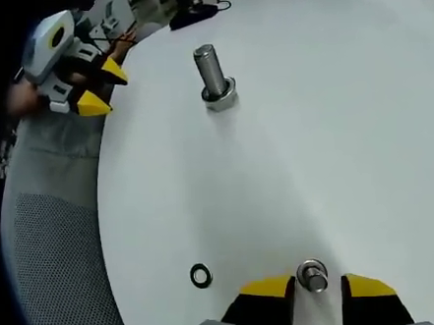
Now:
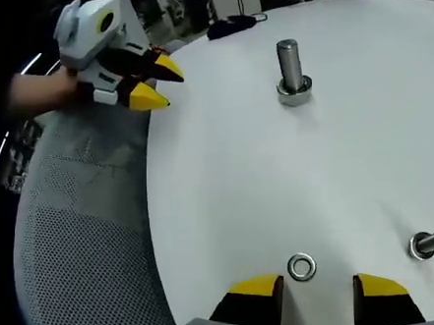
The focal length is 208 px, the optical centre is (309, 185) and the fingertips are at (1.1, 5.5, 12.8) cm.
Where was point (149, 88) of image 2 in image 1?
[94, 96]
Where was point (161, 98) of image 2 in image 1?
[105, 105]
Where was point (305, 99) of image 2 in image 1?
[230, 104]
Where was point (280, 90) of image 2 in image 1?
[204, 96]
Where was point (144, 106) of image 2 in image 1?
[91, 113]
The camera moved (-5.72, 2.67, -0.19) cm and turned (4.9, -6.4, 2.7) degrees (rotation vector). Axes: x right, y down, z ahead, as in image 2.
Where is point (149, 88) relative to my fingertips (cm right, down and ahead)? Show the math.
Match in image 1: (94, 96)
Lens distortion: too large to triangulate
Depth by eye ≈ 15.2 cm
Right of the camera ≈ -17.0 cm
Down from the camera ≈ -10.2 cm
Offset = (right, down, depth) - fingertips = (-17.0, -10.2, 15.2) - (1.1, 5.5, 12.8) = (-18.1, -15.7, 2.4) cm
Would closing now pinch that exact spot? no
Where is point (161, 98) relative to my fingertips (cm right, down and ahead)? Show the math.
Match in image 1: (105, 105)
Lens distortion: too large to triangulate
Depth by eye ≈ 16.6 cm
Right of the camera ≈ -15.8 cm
Down from the camera ≈ -9.3 cm
Offset = (right, down, depth) - fingertips = (-15.8, -9.3, 16.6) - (1.1, 5.5, 12.8) = (-16.9, -14.8, 3.8) cm
Would closing now pinch that exact spot? no
